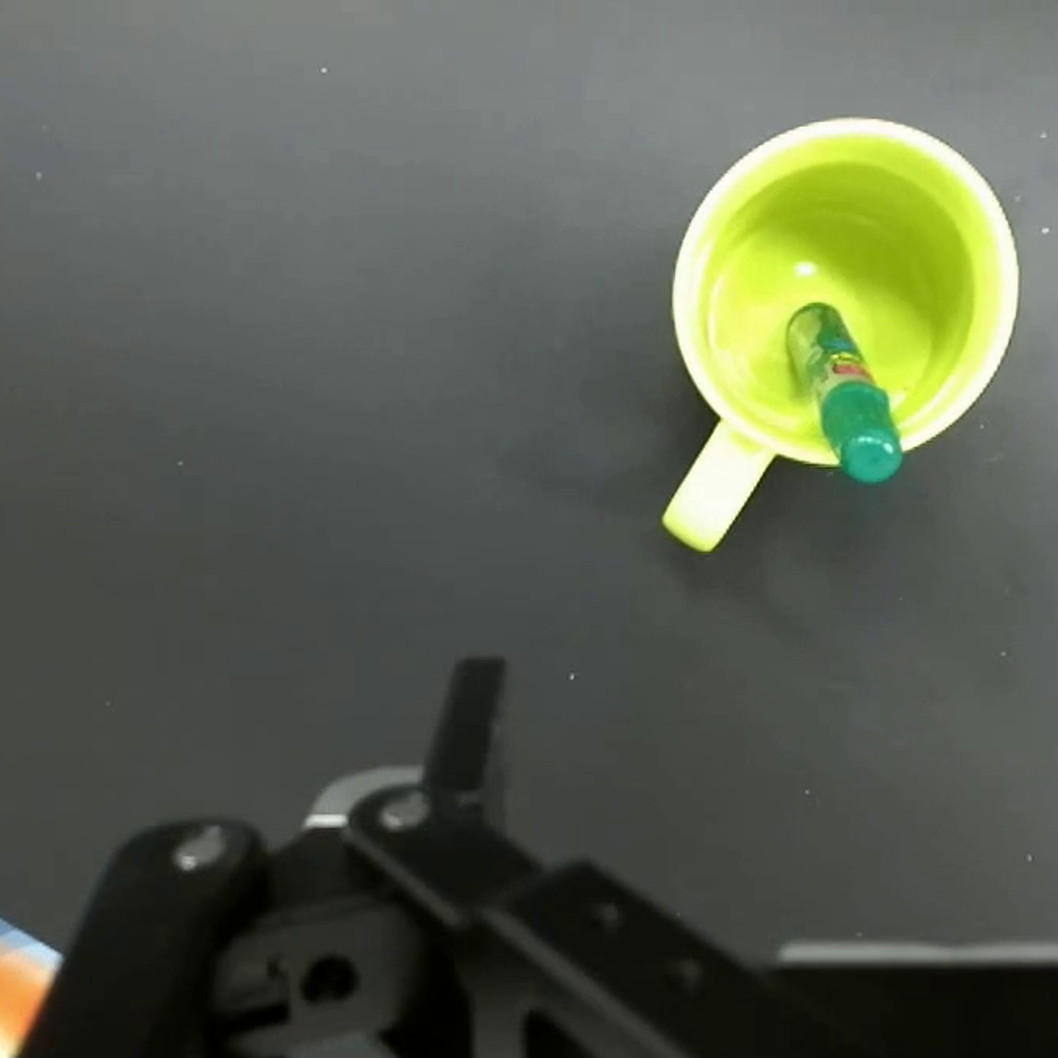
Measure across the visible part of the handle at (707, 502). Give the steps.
Actual size ≈ 3.5 cm
Opposite edges: (682, 543), (746, 439)
Size in the image = √((746 − 682)² + (543 − 439)²) = 122 px
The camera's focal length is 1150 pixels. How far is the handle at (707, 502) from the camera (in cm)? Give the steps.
Distance from the camera = focal length × actual size / size in the image = 1150 × 3.5 / 122 = 33.0 cm
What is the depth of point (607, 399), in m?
0.398
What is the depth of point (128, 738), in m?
0.432
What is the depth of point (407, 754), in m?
0.422
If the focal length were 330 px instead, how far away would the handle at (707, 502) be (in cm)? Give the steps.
Distance from the camera = focal length × actual size / size in the image = 330 × 3.5 / 122 = 9.5 cm
